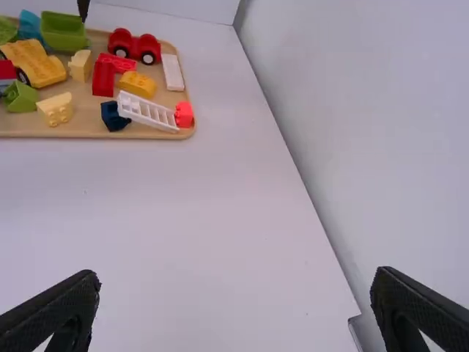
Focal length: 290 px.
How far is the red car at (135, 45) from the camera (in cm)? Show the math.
True size ~ 9.5 cm
Edges: (109, 37), (160, 53)
Apparent size = sqrt((160 - 109)**2 + (53 - 37)**2) = 53 px
Depth = focal length * true size / apparent size = 290 * 9.5 / 53 = 52.0 cm
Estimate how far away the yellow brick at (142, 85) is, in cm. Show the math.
True size ~ 5.9 cm
Edges: (121, 77), (155, 90)
Apparent size = sqrt((155 - 121)**2 + (90 - 77)**2) = 36 px
Depth = focal length * true size / apparent size = 290 * 5.9 / 36 = 47.5 cm
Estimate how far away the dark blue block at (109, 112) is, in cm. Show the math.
True size ~ 4.6 cm
Edges: (102, 103), (122, 128)
Apparent size = sqrt((122 - 102)**2 + (128 - 103)**2) = 32 px
Depth = focal length * true size / apparent size = 290 * 4.6 / 32 = 41.7 cm
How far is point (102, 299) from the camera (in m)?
0.313
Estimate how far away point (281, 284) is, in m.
0.391
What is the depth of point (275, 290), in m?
0.384
